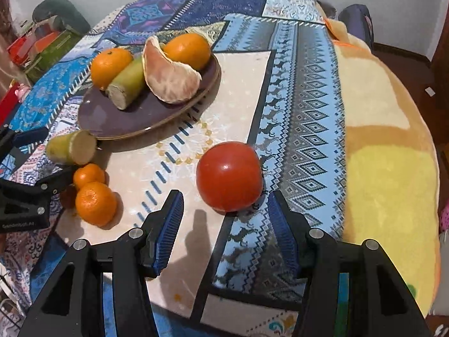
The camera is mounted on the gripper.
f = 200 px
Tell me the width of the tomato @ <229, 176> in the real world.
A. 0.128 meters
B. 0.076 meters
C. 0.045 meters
C. 0.045 meters
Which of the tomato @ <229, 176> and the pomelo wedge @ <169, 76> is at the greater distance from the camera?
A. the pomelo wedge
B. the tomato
A. the pomelo wedge
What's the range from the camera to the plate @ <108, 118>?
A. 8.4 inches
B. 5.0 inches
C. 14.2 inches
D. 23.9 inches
A. 8.4 inches
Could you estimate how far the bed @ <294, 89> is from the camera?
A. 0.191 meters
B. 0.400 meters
A. 0.191 meters
